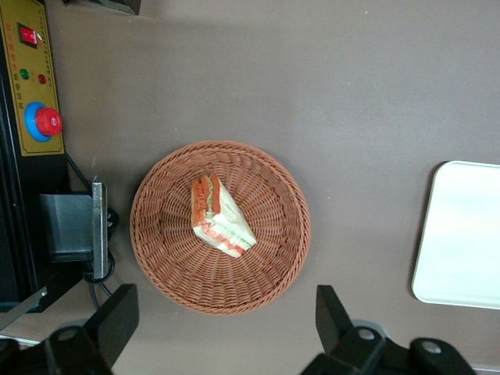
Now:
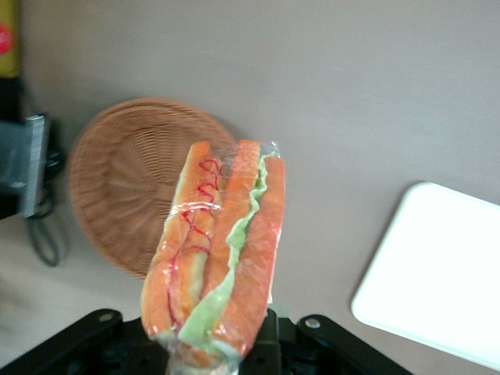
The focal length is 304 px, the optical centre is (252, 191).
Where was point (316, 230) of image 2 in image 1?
[363, 228]
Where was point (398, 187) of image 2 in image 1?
[426, 171]
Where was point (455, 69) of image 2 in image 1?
[447, 61]
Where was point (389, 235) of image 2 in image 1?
[429, 216]
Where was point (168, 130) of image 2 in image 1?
[212, 169]
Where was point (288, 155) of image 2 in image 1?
[323, 165]
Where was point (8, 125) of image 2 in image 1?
[70, 196]
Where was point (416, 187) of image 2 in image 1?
[442, 167]
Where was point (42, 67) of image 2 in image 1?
[85, 139]
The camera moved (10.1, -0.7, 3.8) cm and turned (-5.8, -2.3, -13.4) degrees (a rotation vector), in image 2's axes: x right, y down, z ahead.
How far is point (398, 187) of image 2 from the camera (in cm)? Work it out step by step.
Match in image 1: (426, 171)
Lens distortion: small
With the camera's turn undone = (426, 171) rotated by (5.8, 2.3, 13.4) degrees = (447, 183)
Disparity in x = 447 - 398 = 49 px
Pixels from centre = 447 - 252 = 195 px
Depth = (focal length · move right - pixels from centre · move ahead) / disparity = (304 · 10.1 - 195 · 3.8) / 49 = (3070.4 - 741) / 49 = 2329.4 / 49 = 47.5 cm
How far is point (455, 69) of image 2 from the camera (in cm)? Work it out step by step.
Match in image 1: (447, 61)
Lens distortion: small
With the camera's turn undone = (447, 61) rotated by (5.8, 2.3, 13.4) degrees = (504, 74)
Disparity in x = 504 - 455 = 49 px
Pixels from centre = 504 - 252 = 252 px
Depth = (focal length · move right - pixels from centre · move ahead) / disparity = (304 · 10.1 - 252 · 3.8) / 49 = (3070.4 - 957.6) / 49 = 2112.8 / 49 = 43.1 cm
